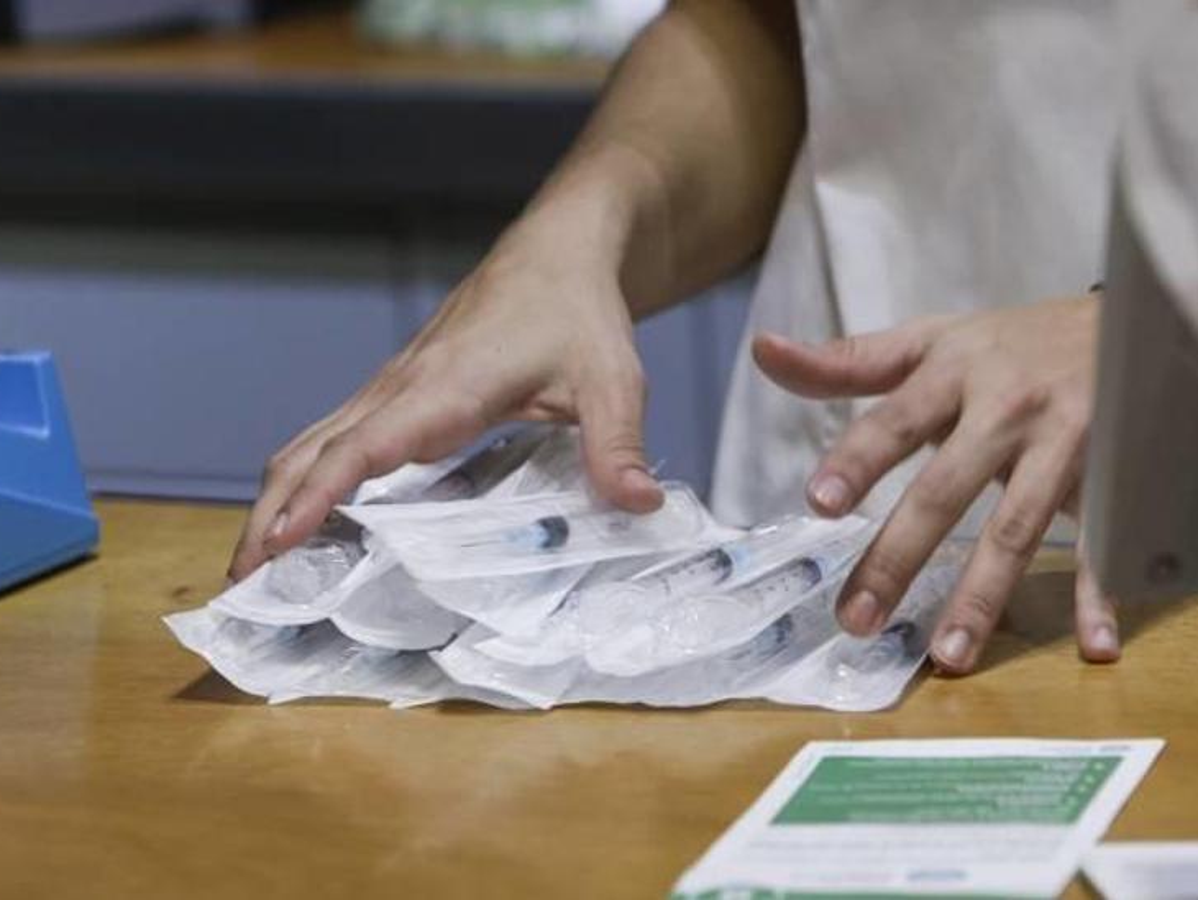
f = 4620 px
[request] What's the biggest dimension of the pile of syringe at 555,598? In metres, please. No need to be exact.
[reply] 0.3 metres
